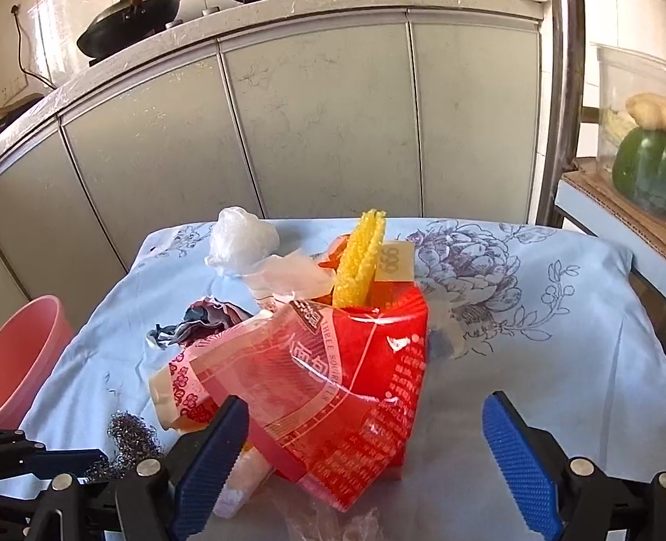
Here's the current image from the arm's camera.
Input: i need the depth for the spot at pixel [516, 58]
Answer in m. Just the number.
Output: 0.657
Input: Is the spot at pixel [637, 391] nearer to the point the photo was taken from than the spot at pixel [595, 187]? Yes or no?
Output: Yes.
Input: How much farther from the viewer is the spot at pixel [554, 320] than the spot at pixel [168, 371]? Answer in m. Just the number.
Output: 0.036
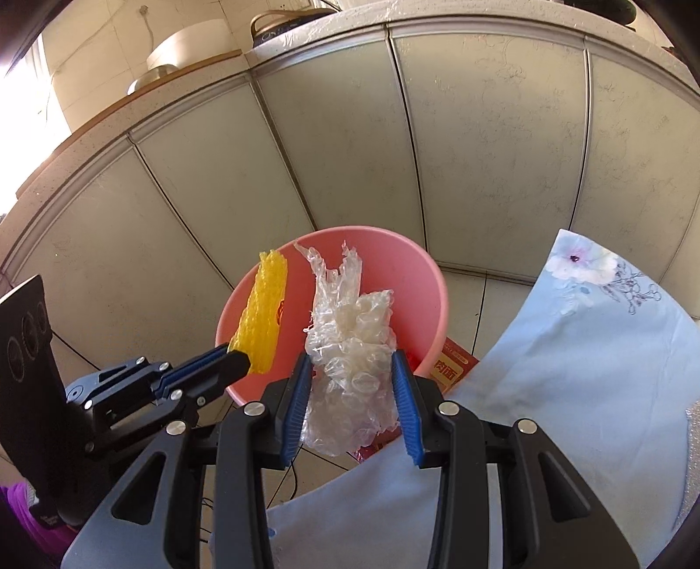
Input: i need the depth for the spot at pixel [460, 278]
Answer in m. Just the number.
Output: 0.802
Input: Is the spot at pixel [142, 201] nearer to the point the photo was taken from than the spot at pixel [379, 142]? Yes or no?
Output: Yes.
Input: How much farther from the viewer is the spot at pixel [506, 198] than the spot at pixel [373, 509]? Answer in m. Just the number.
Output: 0.405
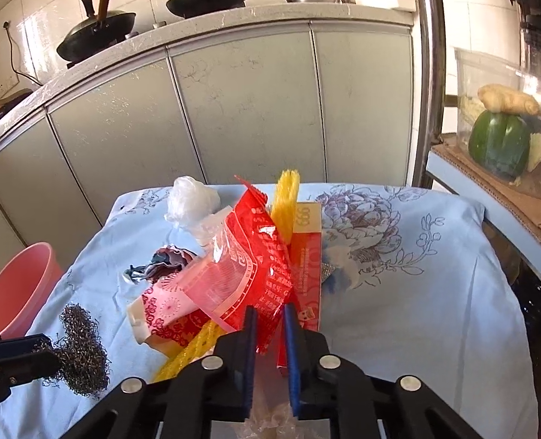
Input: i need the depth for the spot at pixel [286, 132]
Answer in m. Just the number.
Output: 0.779
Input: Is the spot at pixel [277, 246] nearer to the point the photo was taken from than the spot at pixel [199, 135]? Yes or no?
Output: Yes.
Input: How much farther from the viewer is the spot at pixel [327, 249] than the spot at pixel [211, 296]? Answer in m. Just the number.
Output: 0.114
